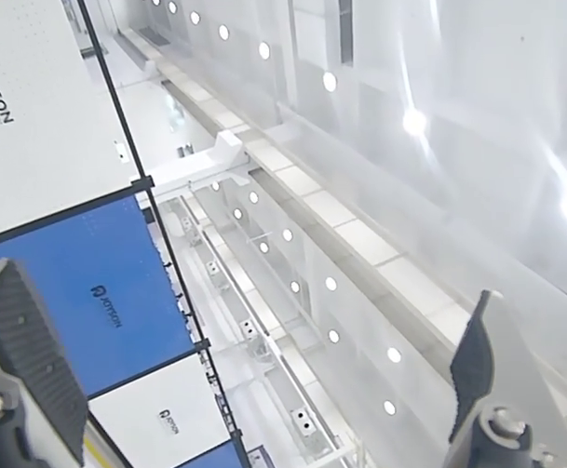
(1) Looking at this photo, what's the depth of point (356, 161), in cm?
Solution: I'd estimate 1173 cm.
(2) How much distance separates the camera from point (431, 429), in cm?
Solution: Estimated at 990 cm.
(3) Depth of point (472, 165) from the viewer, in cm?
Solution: Roughly 950 cm.
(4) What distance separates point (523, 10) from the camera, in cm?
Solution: It's roughly 770 cm from the lens.
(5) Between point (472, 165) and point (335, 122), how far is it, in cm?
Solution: It comes to 420 cm.
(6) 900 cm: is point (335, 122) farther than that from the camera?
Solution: Yes.
